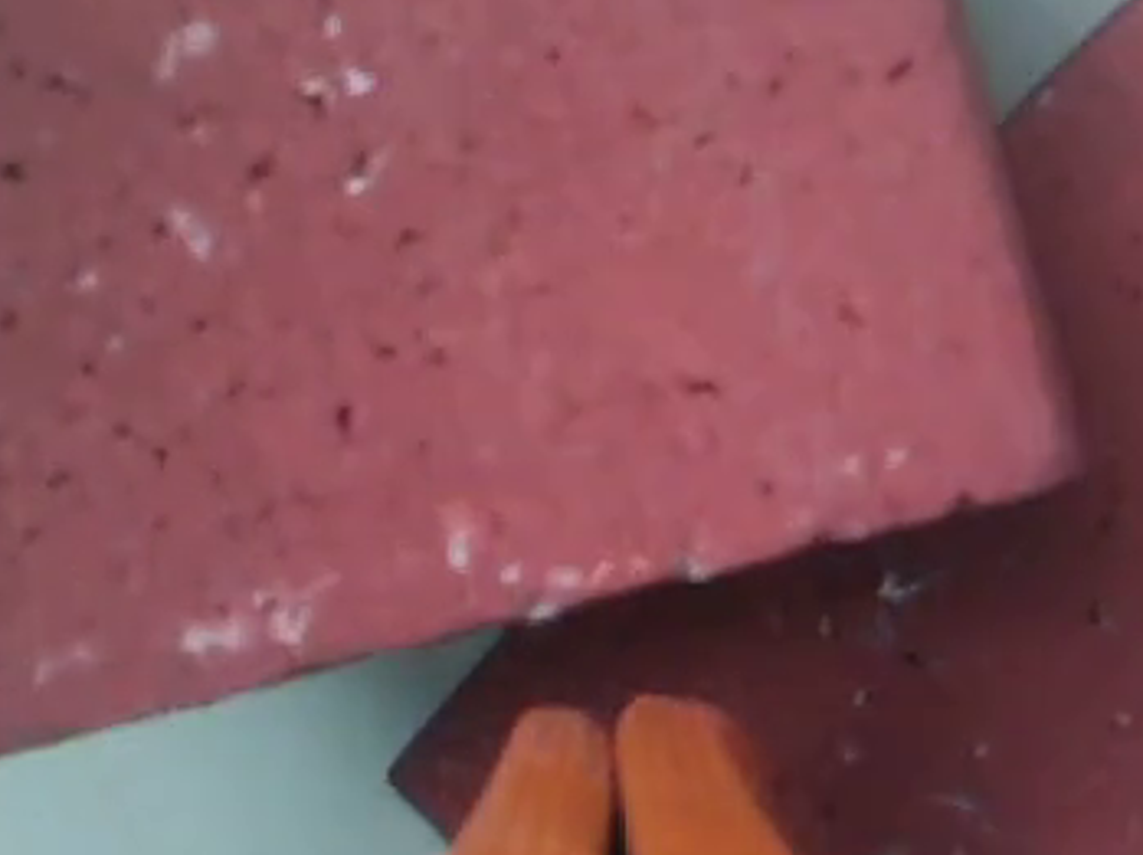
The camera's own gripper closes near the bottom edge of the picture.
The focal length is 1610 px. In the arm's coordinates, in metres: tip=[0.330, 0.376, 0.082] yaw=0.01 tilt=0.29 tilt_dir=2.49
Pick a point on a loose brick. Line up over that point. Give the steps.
Loose brick: at (240, 171)
Spot straight below the gripper: (720, 638)
Gap right in the image ≈ -0.027 m
Gap up in the image ≈ 0.047 m
Image right, in the arm's axes = (cos(yaw), sin(yaw)) = (cos(0.01), sin(0.01)) = (1.000, 0.010)
Image up, in the arm's axes = (-sin(yaw), cos(yaw)) = (-0.010, 1.000)
Move = gap right * image right + gap up * image up = -0.027 * (1.000, 0.010) + 0.047 * (-0.010, 1.000) = (-0.027, 0.047) m
Target = tip + move = (0.330, 0.376) + (-0.027, 0.047) = (0.303, 0.423) m
Length of the move = sqrt((-0.027)^2 + 0.047^2) = 0.054 m
Lined up before the move (within 0.02 m)? 0.054 >= 0.02, so no
